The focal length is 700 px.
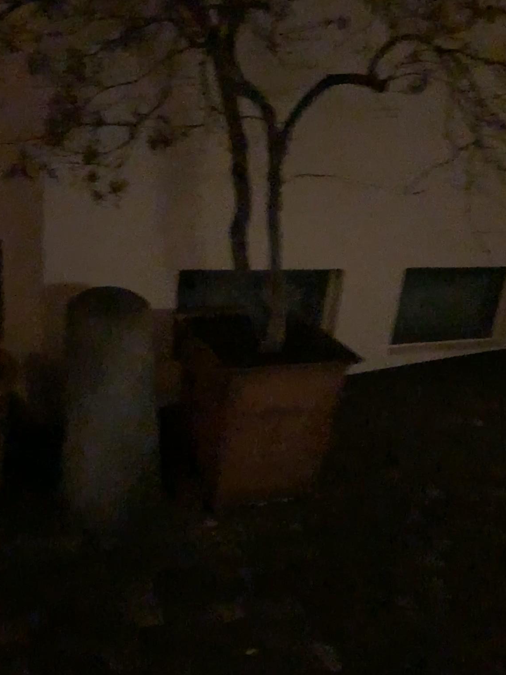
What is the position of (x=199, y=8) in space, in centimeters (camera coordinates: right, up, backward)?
(-14, 87, -189)

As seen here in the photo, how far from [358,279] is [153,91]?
135cm

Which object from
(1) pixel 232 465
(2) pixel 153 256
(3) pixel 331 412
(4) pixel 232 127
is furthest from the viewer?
(3) pixel 331 412

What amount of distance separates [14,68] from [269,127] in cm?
73

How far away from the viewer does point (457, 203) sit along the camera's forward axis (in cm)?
315

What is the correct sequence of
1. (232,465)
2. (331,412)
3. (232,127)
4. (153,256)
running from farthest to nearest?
(331,412)
(153,256)
(232,465)
(232,127)

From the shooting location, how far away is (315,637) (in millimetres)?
1895

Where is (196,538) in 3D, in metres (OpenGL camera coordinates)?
(-0.19, -0.66, -2.31)

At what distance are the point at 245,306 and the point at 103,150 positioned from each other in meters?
1.06

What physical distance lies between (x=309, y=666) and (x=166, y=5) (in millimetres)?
1823

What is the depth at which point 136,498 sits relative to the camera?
2335 mm

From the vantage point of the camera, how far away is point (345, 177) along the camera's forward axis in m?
2.80

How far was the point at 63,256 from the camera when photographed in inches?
98.1

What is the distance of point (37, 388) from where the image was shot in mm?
2601

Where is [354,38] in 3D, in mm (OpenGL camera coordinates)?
(292, 853, -2024)

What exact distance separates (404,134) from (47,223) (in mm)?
1441

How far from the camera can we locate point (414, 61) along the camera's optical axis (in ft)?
6.95

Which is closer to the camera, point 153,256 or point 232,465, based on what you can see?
point 232,465

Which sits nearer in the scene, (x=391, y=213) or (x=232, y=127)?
(x=232, y=127)

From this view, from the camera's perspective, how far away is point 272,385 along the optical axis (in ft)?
7.33

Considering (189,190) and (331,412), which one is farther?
(331,412)

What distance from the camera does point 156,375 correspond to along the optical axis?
2249 millimetres

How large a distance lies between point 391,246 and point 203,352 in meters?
1.15
